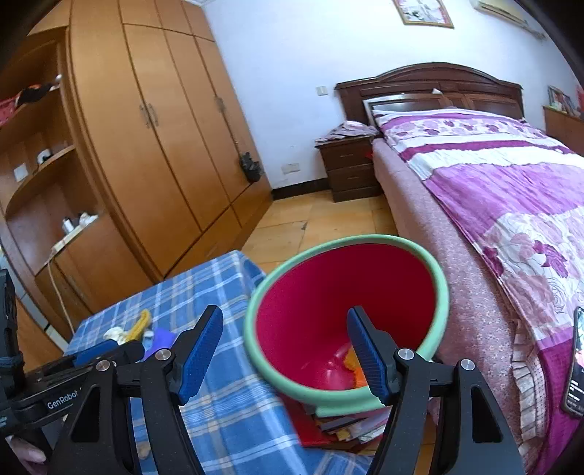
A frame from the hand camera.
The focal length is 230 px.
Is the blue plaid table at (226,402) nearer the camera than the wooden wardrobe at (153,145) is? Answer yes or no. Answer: yes
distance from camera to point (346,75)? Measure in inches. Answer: ~57.7 inches
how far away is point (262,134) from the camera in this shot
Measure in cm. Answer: ~196.8 centimetres
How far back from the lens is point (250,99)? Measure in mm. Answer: ~1771 millimetres
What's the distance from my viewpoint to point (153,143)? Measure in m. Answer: ~0.923 metres
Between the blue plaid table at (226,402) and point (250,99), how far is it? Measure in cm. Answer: ~224.5 centimetres
